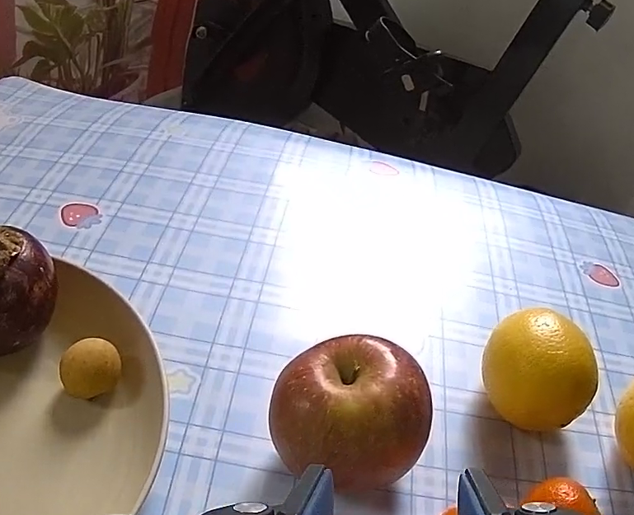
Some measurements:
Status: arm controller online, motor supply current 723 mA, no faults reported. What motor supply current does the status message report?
723 mA
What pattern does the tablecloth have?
The tablecloth has a blue and white plaid pattern with small strawberry motifs.
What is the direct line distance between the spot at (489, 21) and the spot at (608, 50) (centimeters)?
Best guess: 25.6 cm.
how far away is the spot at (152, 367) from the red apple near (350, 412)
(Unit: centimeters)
My estimate is 9.1 cm.
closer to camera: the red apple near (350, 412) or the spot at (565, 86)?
Looks like the red apple near (350, 412).
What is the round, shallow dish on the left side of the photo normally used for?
Holding or serving food
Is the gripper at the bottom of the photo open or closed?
It is open.
